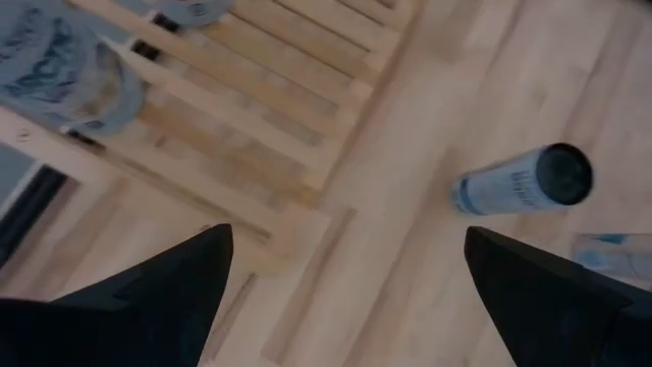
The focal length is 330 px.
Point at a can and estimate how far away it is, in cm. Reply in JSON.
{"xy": [542, 181], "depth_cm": 27.7}
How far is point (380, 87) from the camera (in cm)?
44.3
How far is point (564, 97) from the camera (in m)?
0.47
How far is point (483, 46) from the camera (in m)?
0.47
